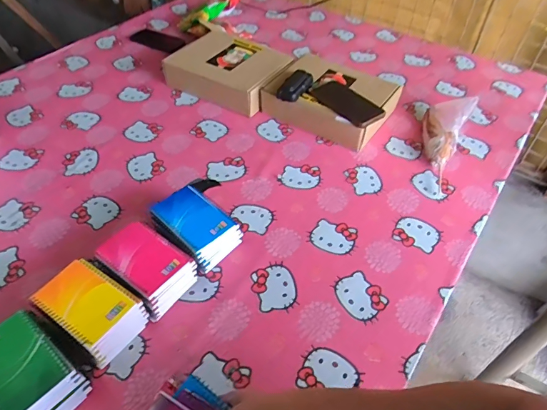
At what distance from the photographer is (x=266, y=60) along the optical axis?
1062 mm

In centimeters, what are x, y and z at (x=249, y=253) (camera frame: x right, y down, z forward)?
(-4.3, 8.6, 72.1)

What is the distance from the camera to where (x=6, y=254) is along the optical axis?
2.325 feet

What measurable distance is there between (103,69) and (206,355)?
0.911 meters

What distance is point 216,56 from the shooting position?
1048mm

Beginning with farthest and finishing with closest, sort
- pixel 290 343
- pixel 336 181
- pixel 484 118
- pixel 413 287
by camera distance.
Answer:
1. pixel 484 118
2. pixel 336 181
3. pixel 413 287
4. pixel 290 343

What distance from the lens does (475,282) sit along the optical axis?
1747 mm

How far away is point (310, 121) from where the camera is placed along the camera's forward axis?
936 mm

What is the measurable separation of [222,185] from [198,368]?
0.373 meters

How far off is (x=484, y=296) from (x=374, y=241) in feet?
4.198

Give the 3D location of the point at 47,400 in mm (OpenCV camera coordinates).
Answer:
(-277, 239, 497)

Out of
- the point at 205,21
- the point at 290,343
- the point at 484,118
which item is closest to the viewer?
the point at 290,343

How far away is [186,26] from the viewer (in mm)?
1290

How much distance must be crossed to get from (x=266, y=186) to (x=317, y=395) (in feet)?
1.586

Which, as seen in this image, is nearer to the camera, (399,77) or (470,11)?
(399,77)

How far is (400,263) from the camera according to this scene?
0.713 meters

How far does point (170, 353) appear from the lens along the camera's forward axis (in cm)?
59.2

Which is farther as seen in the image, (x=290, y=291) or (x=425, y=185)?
(x=425, y=185)

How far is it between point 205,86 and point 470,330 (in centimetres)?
142.1

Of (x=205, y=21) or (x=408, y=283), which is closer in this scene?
(x=408, y=283)

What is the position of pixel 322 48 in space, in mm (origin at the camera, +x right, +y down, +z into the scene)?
(163, -522, 1353)

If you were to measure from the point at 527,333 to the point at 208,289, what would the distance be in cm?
105.5

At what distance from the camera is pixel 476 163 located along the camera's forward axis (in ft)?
2.906
